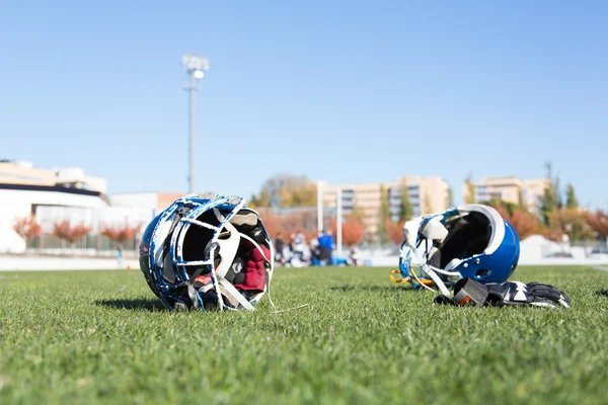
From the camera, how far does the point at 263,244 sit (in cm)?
823

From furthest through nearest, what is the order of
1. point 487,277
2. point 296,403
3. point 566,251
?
point 566,251, point 487,277, point 296,403

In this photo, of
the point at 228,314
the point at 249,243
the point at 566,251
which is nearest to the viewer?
the point at 228,314

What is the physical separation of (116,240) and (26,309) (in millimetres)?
55710

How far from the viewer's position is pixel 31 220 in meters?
60.1

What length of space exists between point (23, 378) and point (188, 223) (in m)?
3.78

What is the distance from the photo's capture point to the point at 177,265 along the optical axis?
7.16m

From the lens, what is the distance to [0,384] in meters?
3.40

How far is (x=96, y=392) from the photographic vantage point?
10.5 ft

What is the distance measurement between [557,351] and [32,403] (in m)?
2.85

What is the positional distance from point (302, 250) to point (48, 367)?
32320 mm

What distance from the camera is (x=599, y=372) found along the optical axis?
354cm

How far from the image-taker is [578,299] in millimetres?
8539

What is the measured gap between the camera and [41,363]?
396 centimetres

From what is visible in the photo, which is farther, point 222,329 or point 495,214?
point 495,214

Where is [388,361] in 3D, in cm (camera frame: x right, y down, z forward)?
(47, 88, 388)

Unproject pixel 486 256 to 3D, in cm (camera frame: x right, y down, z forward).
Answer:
(250, 74, 957)

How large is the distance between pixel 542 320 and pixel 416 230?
14.0 feet

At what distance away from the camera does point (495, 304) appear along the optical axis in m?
7.39

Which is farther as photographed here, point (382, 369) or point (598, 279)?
point (598, 279)

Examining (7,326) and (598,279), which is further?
(598,279)

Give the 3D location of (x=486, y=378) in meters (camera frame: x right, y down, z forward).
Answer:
(0.89, 0.85, 3.40)

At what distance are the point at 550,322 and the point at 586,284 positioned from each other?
7.45 metres
